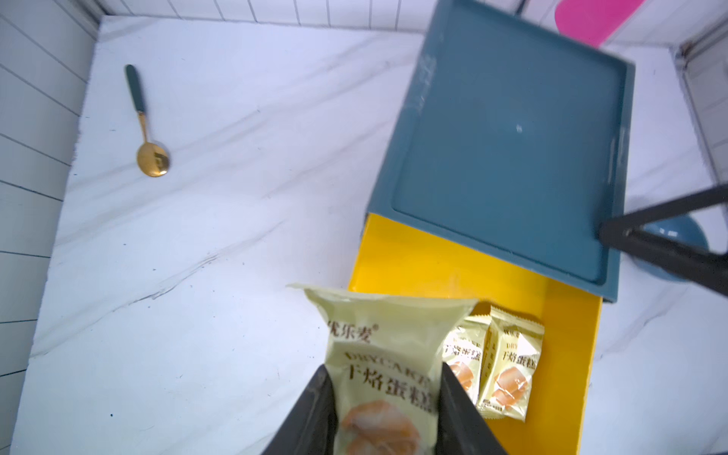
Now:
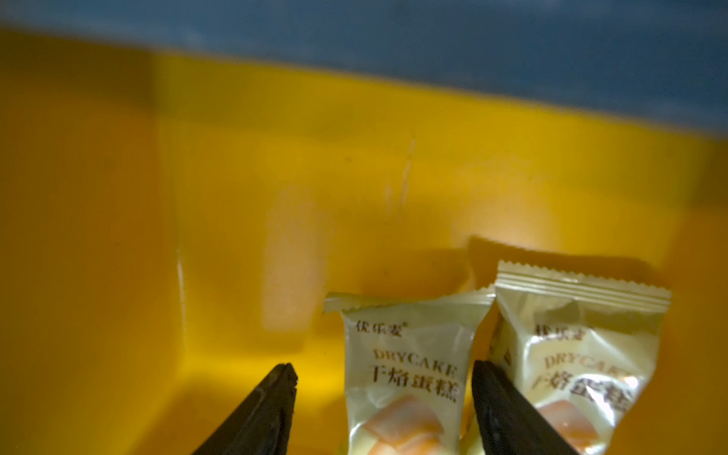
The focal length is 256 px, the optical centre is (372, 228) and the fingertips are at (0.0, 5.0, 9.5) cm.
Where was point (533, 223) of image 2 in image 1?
[500, 296]
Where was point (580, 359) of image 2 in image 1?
[518, 347]
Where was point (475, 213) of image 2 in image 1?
[482, 290]
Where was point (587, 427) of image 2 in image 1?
[523, 380]
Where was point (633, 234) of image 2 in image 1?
[530, 305]
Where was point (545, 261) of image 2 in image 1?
[505, 309]
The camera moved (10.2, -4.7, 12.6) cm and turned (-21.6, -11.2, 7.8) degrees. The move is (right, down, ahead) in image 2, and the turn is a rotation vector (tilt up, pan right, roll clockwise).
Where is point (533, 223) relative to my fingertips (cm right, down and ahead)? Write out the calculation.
In image 1: (500, 296)
Lens distortion: small, but non-square pixels can throw off triangulation
Depth ≈ 9.7 cm
Right of the camera = (x − centre x) × depth / focal length = (533 − 372) × 9.7 / 256 = 6.1 cm
Down from the camera = (y − centre y) × depth / focal length = (223 − 228) × 9.7 / 256 = -0.2 cm
From the fingertips = (right, down, depth) − fingertips = (6.1, -0.2, 9.7) − (0.0, 5.0, 9.5) = (6.1, -5.2, 0.2) cm
Would closing now pinch that exact spot? no
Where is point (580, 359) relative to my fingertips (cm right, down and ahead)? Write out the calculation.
In image 1: (518, 347)
Lens distortion: small
Corrected for the turn = (518, 347) rotated by (21.6, 11.2, -7.8) degrees = (586, 227)
Disparity in y = 227 − 359 = -132 px
Pixels from centre = 227 − 228 = -1 px
Depth = (focal length × move down − pixels from centre × move ahead) / disparity = (256 × (-4.7) − (-1) × 12.6) / (-132) = (-1203.2 − (-12.6)) / (-132) = -1190.6 / (-132) = 9.0 cm
Right of the camera ≈ 7.4 cm
Down from the camera ≈ 4.4 cm
From the fingertips = (right, down, depth) − fingertips = (7.4, 4.4, 9.0) − (0.0, 5.0, 9.5) = (7.4, -0.6, -0.5) cm
Would closing now pinch that exact spot? no
